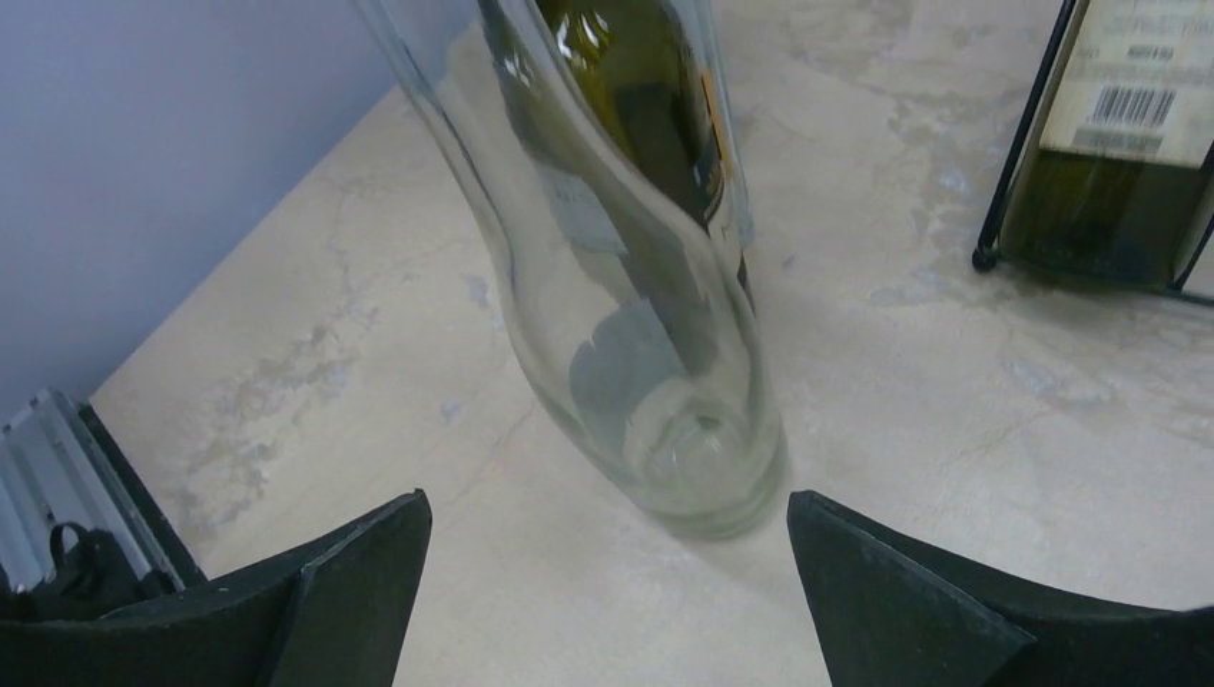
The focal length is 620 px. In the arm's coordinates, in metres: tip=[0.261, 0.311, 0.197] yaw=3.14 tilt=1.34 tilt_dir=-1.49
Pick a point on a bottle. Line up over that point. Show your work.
Bottle: at (1110, 186)
Going straight down, the gripper lands at: (739, 633)
Offset right in the image ≈ 0.188 m
Offset up in the image ≈ 0.145 m
Image right, in the arm's axes = (cos(yaw), sin(yaw)) = (cos(3.14), sin(3.14)) = (-1.000, 0.002)
Image up, in the arm's axes = (-sin(yaw), cos(yaw)) = (-0.002, -1.000)
Move = offset right * image right + offset up * image up = 0.188 * (-1.000, 0.002) + 0.145 * (-0.002, -1.000) = (-0.188, -0.145) m
Target = tip + move = (0.261, 0.311) + (-0.188, -0.145) = (0.073, 0.166) m
Length of the move = sqrt((-0.188)^2 + (-0.145)^2) = 0.237 m
Already lined up (within 0.02 m)? 0.237 >= 0.02, so no
